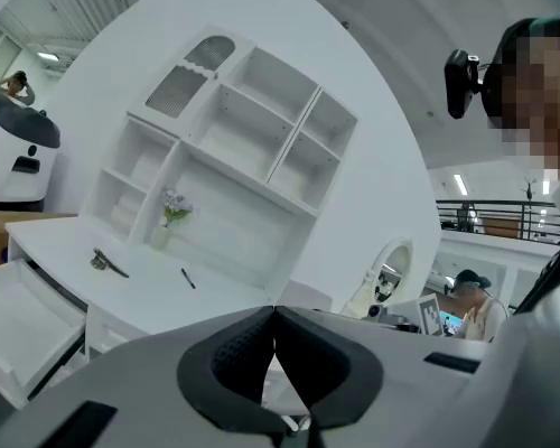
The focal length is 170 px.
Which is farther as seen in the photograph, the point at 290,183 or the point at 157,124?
the point at 290,183

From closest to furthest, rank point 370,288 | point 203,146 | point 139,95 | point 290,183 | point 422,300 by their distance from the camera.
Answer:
point 422,300
point 139,95
point 203,146
point 290,183
point 370,288

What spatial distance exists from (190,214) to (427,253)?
2.356 meters

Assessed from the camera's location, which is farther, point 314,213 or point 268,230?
point 268,230

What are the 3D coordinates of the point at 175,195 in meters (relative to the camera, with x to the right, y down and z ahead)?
(-0.471, -0.131, 0.681)

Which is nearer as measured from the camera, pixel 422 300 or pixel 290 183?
pixel 422 300

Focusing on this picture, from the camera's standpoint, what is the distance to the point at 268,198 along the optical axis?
970 mm

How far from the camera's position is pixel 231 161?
0.897m

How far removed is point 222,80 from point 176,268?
0.888 m

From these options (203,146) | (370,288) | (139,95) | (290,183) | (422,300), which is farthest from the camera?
(370,288)

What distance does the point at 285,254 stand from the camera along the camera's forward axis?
93.6 centimetres

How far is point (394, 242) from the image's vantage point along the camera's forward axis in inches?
52.80

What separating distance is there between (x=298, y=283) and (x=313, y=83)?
1.207 m

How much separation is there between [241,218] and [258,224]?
0.338ft

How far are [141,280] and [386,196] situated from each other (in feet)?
5.416

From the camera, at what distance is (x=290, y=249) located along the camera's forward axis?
908 mm

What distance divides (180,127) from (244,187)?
0.456 metres

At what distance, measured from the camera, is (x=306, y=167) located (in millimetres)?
1030

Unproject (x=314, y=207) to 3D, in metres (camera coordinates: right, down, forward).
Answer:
(0.174, -0.083, 0.853)

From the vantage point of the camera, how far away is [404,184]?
1.370m

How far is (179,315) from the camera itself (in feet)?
1.369

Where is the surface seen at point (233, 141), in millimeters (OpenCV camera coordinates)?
(-261, -471, 888)

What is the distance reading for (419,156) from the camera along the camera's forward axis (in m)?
1.461
